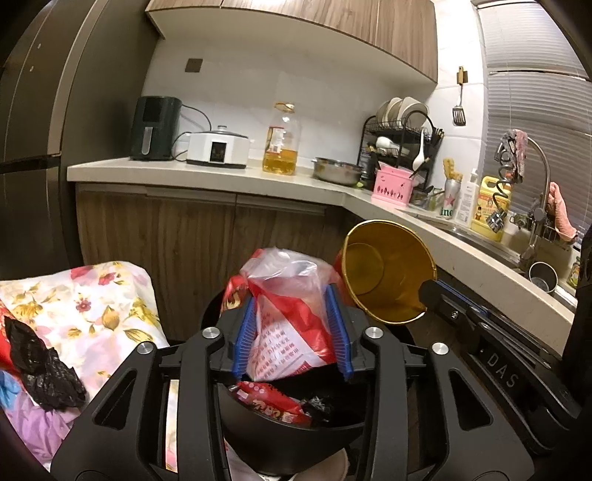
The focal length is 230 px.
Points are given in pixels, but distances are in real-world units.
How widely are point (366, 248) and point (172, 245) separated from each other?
66.0 cm

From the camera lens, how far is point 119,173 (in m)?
0.518

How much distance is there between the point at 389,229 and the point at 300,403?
333 millimetres

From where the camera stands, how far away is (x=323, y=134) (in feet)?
3.934

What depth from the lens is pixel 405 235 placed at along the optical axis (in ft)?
0.472

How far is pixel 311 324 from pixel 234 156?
0.863 m

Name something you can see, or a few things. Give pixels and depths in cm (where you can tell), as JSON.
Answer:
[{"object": "cup", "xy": [385, 274], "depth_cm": 17.1}, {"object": "oil bottle", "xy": [281, 144], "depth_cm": 94.1}, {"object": "floral cloth", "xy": [85, 307]}, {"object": "black trash bin", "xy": [283, 445]}, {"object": "black bag", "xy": [41, 366]}, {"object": "red snack wrapper", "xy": [274, 403], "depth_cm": 28.2}]

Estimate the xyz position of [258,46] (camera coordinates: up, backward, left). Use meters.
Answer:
(1.056, -0.913, 0.197)

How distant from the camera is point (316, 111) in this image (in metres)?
1.139

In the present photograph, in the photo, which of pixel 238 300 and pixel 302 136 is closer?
pixel 238 300

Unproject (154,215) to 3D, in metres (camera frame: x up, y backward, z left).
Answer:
(0.064, -0.609, 0.434)

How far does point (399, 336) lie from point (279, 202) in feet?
1.801

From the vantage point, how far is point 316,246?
0.784 m

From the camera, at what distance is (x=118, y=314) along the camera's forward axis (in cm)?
23.2

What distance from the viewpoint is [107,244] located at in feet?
1.934

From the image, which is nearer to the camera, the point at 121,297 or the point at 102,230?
the point at 121,297

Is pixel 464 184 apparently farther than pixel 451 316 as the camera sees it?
Yes

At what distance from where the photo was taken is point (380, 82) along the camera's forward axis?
1132 millimetres
